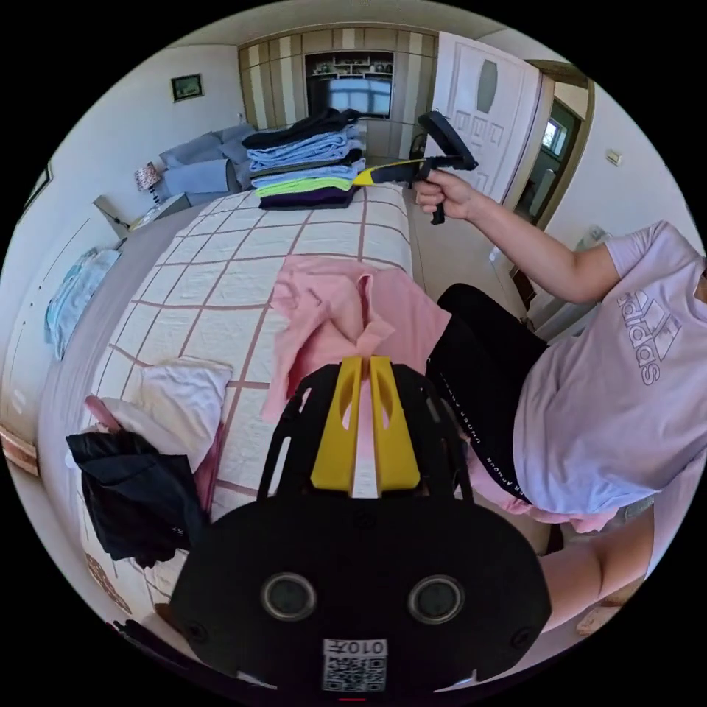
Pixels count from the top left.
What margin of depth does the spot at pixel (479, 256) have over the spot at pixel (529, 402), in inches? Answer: 42.5 inches.
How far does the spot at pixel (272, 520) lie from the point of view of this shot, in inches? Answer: 1.7 inches.
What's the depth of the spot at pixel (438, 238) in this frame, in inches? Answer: 57.4 inches.
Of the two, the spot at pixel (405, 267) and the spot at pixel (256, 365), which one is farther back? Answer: The spot at pixel (405, 267).
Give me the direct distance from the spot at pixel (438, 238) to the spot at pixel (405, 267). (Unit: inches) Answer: 54.1 inches.
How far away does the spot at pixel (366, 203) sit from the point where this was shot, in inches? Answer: 23.2 inches.
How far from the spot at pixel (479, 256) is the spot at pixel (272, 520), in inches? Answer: 75.2 inches.
